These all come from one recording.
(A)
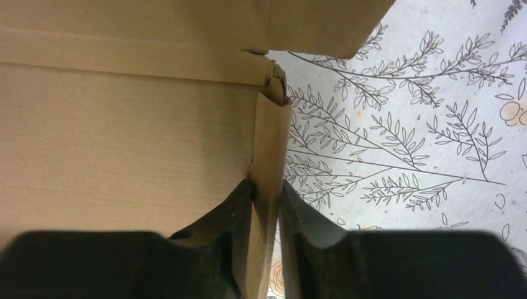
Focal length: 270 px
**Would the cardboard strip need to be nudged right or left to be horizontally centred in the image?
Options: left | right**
right

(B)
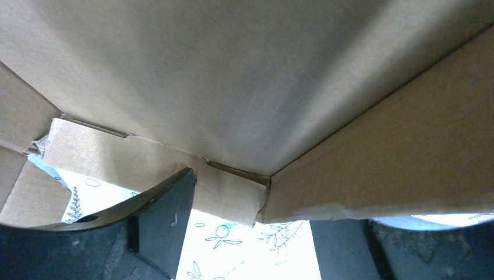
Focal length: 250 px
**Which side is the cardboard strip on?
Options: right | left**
right

